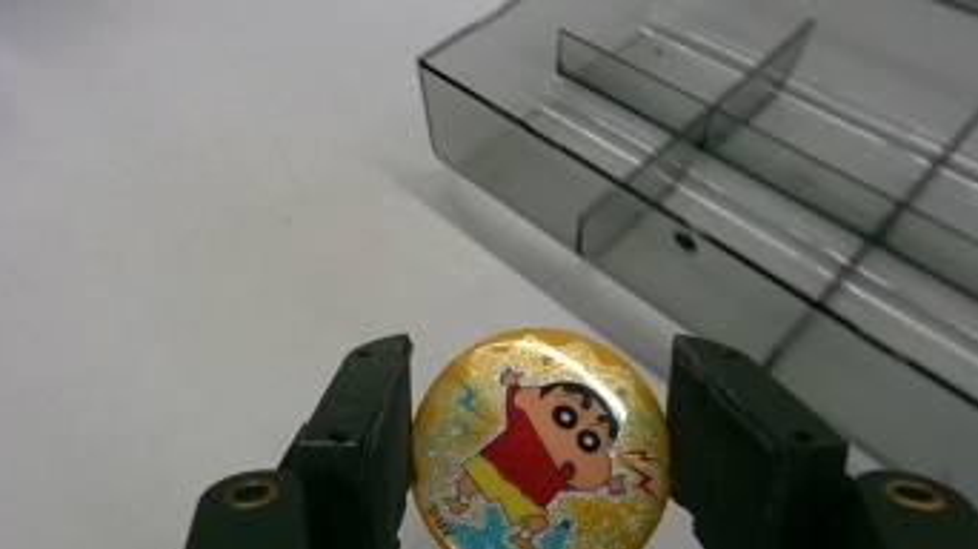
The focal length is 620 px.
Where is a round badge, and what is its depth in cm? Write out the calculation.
Location: (541, 464)
Edges: (416, 461), (667, 461)
Size in pixels = 667 - 416 = 251 px
Real size ≈ 3.6 cm
Distance = focal length * real size / size in pixels = 620 * 3.6 / 251 = 8.9 cm
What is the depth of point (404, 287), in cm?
18.6
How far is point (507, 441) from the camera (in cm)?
8.8
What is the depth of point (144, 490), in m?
0.156
